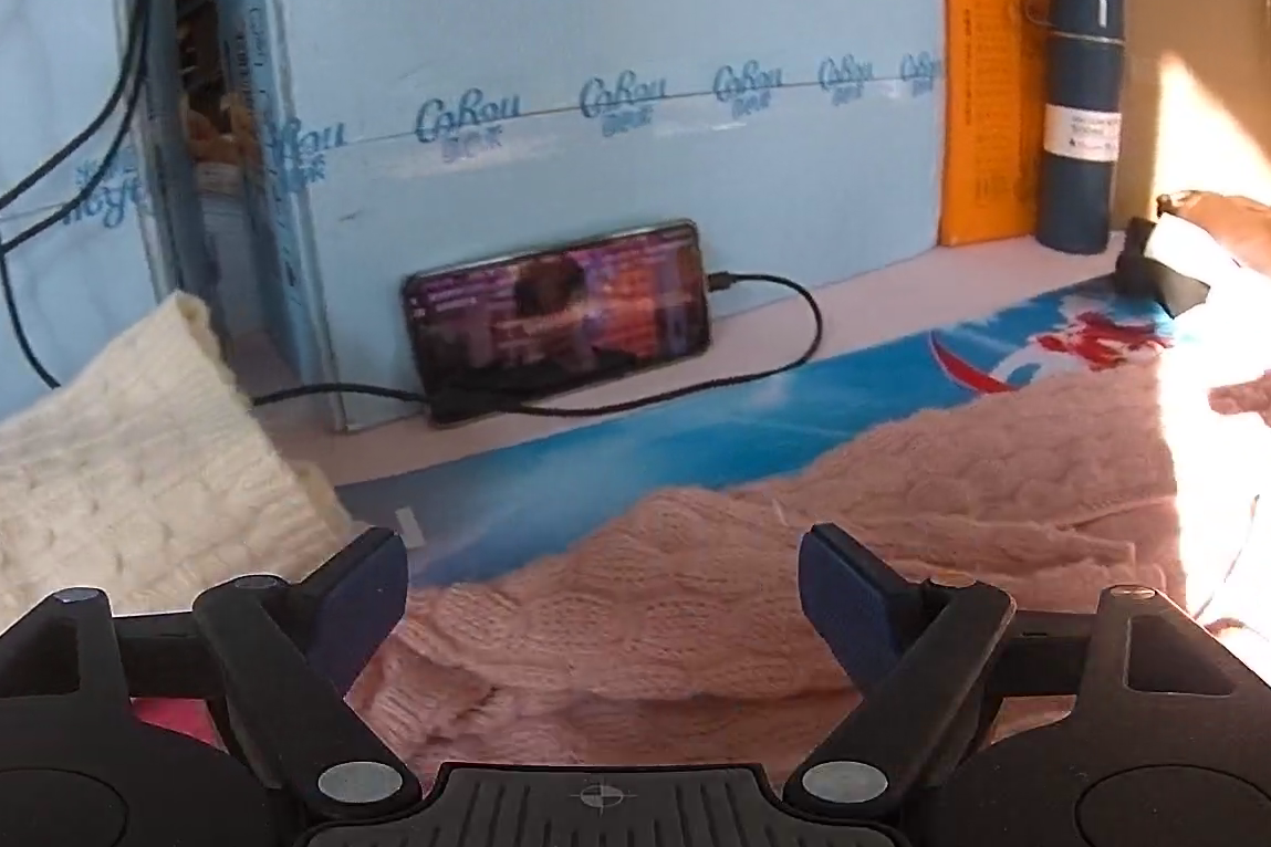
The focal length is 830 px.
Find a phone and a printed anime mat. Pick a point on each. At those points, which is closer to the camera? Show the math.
Phone: at (556, 320), depth ≈ 40.1 cm
Printed anime mat: at (712, 430), depth ≈ 36.2 cm
Compare the depths: 36.2 < 40.1
Closer to the camera: printed anime mat
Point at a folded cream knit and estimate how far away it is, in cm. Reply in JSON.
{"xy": [27, 529], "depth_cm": 19.6}
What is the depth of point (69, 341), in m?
0.313
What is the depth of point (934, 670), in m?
0.077
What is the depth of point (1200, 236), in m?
0.462
